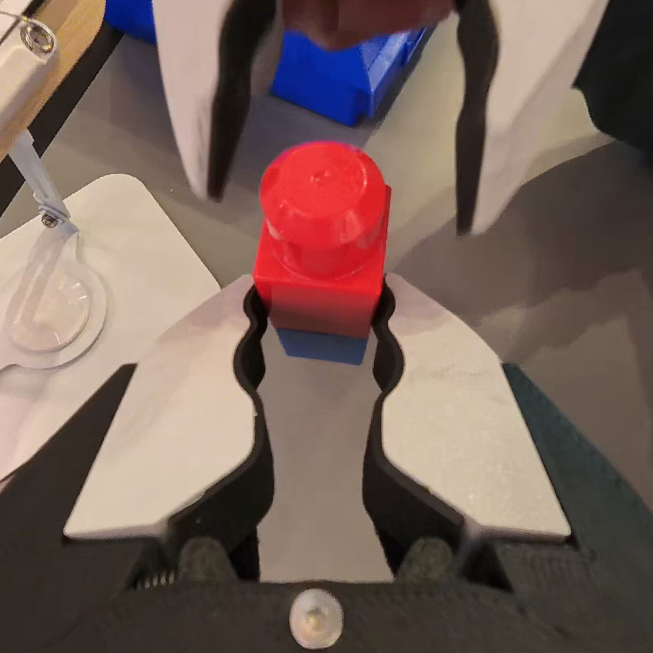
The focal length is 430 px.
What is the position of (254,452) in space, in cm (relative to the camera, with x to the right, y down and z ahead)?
(-1.2, 2.1, 7.3)

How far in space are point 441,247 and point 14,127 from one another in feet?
0.912

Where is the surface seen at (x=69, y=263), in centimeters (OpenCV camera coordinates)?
(-20.1, -5.0, 33.2)

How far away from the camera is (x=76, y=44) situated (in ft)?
0.672

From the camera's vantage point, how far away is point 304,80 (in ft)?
1.128

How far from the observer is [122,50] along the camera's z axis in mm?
399

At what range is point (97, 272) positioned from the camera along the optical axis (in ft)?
1.100

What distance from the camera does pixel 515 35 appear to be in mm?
79

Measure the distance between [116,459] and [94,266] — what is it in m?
0.312

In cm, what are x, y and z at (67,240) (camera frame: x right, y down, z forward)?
(-20.7, -6.9, 33.8)

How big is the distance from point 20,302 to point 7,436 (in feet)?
0.321

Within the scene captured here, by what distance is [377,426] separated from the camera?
3.08 inches

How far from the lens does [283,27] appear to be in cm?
14.2

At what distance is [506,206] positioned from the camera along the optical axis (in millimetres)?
352

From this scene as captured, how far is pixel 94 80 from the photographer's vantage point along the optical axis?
390 millimetres
